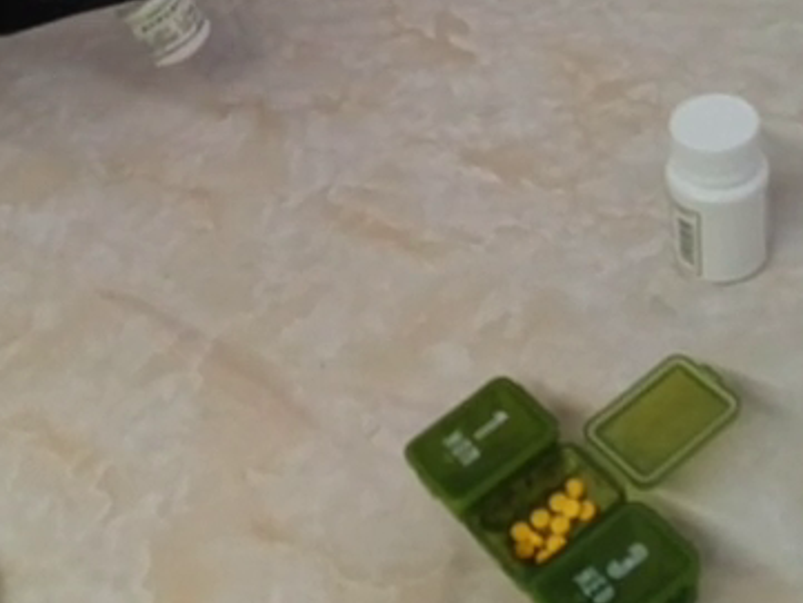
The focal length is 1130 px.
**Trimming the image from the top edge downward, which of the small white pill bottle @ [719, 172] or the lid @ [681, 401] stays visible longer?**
the lid

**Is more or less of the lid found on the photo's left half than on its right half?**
less

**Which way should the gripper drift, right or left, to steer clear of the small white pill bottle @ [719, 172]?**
left

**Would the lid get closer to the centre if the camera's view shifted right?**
yes

